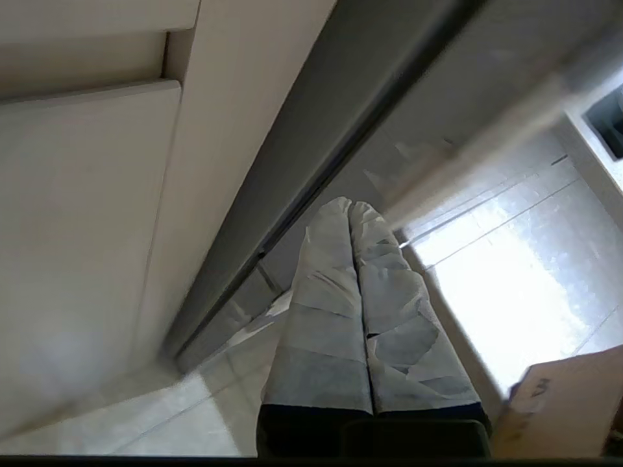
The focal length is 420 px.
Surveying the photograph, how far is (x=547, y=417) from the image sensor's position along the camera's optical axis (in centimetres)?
130.9

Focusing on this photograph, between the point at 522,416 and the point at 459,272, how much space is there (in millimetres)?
535

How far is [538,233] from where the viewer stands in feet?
6.184

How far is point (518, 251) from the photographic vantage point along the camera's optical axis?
5.916ft

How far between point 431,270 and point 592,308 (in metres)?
0.796

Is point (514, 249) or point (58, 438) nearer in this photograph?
point (58, 438)

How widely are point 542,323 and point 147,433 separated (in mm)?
1480

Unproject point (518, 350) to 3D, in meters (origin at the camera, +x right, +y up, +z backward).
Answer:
(0.775, -0.439, -1.606)

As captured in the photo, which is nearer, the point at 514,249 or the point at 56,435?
the point at 56,435

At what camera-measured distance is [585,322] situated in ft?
5.829

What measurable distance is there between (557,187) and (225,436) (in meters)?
1.826

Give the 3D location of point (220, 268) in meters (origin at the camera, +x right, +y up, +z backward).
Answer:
(-0.103, -0.039, -0.485)

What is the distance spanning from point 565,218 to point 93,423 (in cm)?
201.2

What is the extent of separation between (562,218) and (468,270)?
0.654 metres

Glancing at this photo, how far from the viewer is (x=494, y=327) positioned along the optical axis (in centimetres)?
161.1

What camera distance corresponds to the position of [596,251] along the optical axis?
6.404ft

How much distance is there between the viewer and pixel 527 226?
1880mm

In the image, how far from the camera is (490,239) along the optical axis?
5.826 feet

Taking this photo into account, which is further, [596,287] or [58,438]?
[596,287]

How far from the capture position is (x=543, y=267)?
1.817m

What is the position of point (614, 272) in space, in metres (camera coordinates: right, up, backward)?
(1.371, -0.177, -1.932)
